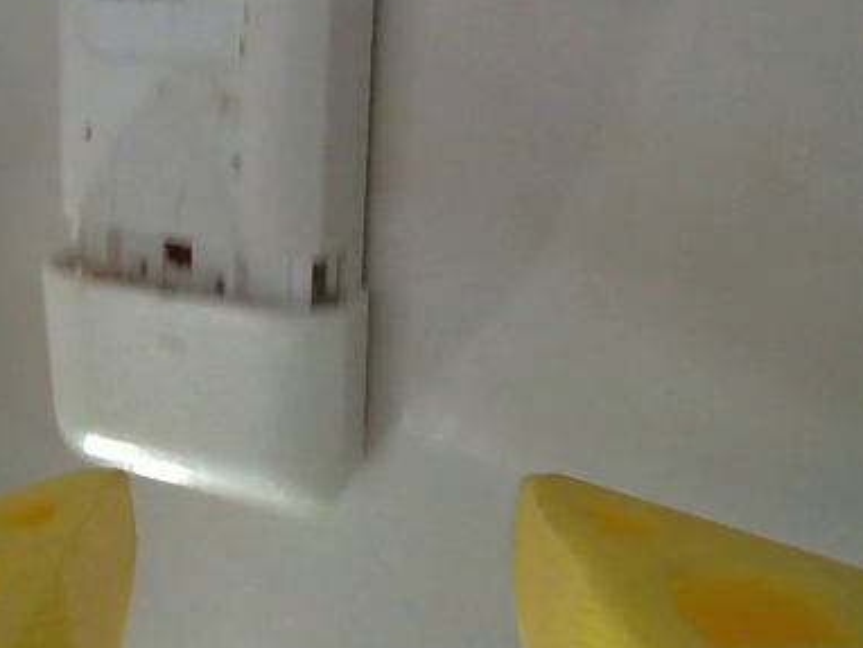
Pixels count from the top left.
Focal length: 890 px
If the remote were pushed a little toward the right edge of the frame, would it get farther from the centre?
no
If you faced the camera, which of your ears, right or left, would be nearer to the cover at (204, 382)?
right
